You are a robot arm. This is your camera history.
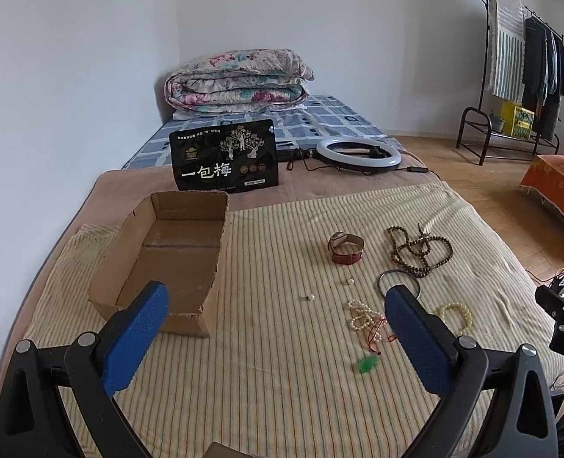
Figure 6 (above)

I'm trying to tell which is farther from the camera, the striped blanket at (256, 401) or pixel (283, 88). pixel (283, 88)
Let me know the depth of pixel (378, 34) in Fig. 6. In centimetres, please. approximately 136.5 centimetres
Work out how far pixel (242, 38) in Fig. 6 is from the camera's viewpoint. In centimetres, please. approximately 133.4 centimetres
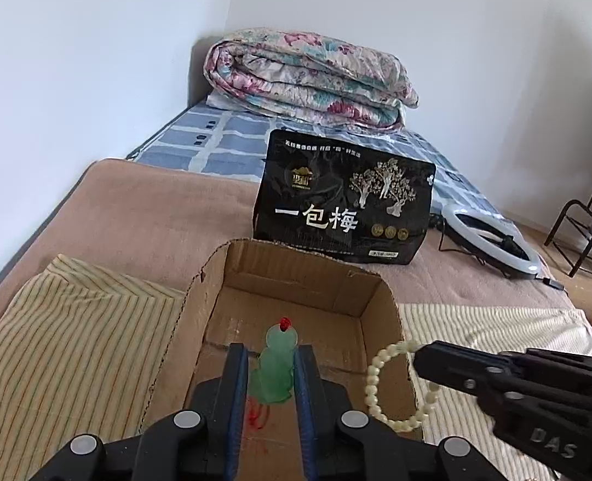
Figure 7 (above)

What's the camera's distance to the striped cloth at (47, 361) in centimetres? approximately 21.5 centimetres
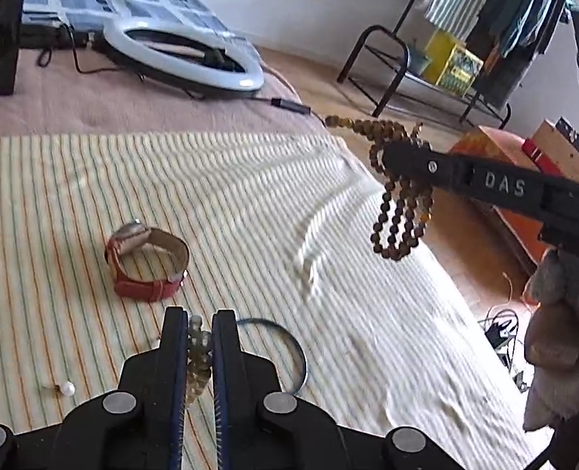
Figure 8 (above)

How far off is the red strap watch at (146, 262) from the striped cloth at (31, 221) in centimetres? approximately 9.3 centimetres
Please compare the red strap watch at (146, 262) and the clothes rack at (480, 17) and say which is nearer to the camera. the red strap watch
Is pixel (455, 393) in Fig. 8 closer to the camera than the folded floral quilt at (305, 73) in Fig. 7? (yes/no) yes
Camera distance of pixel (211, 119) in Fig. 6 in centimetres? approximately 116.0 centimetres
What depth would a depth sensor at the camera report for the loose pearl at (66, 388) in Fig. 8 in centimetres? approximately 19.8 centimetres
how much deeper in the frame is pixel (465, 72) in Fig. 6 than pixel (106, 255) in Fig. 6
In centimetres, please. approximately 119.1 centimetres
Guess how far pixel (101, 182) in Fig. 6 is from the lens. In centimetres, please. approximately 61.3 centimetres
